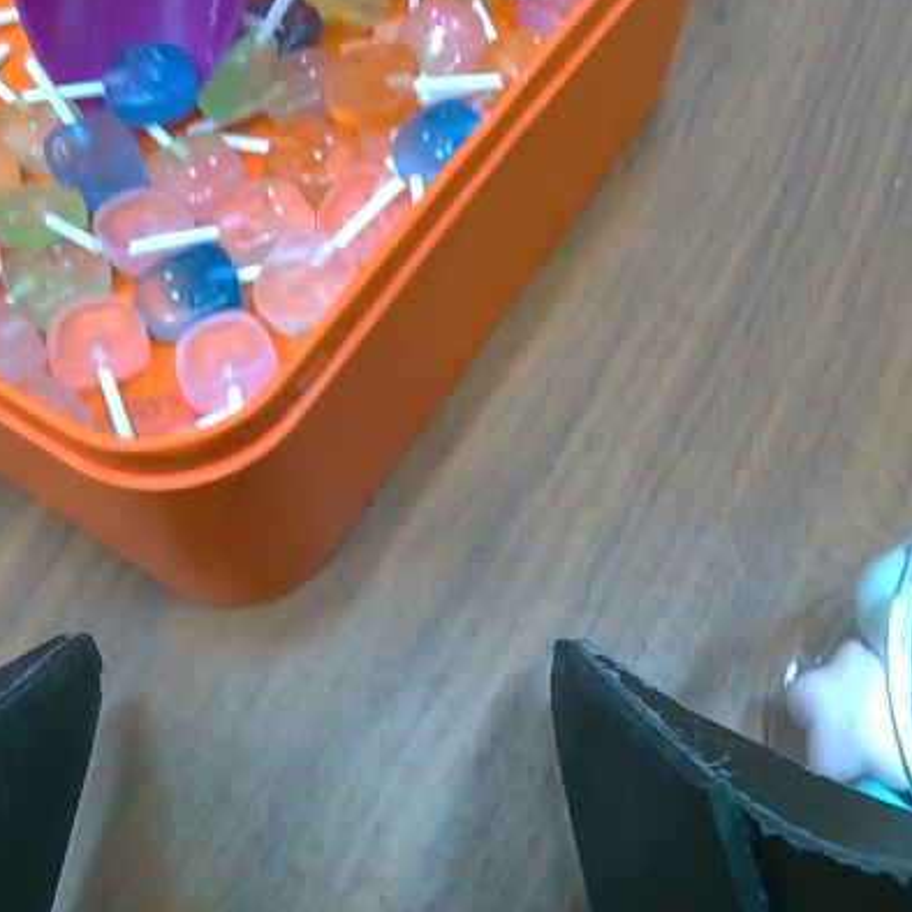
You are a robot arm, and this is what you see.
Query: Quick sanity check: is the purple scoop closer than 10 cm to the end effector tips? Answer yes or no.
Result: no
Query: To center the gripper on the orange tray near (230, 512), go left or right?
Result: left
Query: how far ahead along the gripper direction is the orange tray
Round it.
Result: 1 cm
